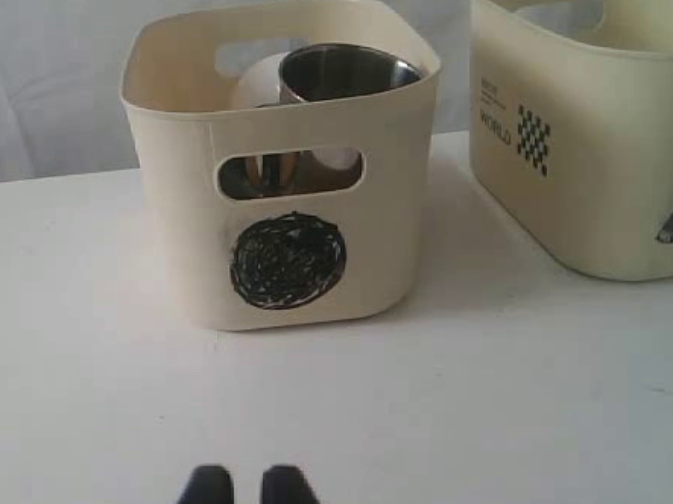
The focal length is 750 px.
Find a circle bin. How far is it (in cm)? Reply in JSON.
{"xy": [193, 217], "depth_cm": 40.3}
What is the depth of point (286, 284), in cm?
43.8
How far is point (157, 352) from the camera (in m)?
0.467
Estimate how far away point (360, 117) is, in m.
0.365
